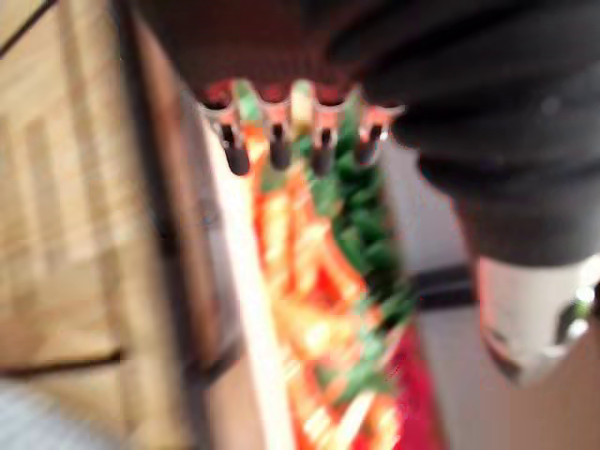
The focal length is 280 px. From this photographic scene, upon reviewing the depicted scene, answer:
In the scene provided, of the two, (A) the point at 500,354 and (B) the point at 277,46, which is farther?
(A) the point at 500,354

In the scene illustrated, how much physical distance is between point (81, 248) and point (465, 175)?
1084 mm

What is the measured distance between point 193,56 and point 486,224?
0.085 metres

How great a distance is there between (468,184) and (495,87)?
0.079 ft

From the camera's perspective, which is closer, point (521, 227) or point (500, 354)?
point (521, 227)

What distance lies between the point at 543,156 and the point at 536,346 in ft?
0.263

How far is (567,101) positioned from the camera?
4.8cm

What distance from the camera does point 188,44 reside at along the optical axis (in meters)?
0.066

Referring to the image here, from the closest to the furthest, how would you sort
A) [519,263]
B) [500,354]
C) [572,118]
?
[572,118], [519,263], [500,354]

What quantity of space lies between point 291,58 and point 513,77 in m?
0.045

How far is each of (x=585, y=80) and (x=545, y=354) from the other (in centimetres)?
9.9

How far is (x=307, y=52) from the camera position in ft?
0.205

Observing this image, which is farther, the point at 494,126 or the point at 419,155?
the point at 419,155

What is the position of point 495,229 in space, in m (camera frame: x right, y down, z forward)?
(0.048, -0.001, 0.073)

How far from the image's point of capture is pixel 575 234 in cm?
6.5

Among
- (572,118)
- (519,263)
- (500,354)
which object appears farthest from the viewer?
(500,354)

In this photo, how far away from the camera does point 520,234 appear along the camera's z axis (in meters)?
0.070

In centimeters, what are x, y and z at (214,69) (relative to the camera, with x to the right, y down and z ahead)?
(-2.4, -4.2, 7.2)

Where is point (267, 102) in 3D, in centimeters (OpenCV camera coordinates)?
(-1.4, -4.7, 10.1)

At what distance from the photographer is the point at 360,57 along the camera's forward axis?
0.190 ft

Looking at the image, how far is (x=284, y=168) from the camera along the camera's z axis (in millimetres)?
145

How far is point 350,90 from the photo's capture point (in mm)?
76

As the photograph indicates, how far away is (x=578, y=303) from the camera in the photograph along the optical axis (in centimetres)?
8.1
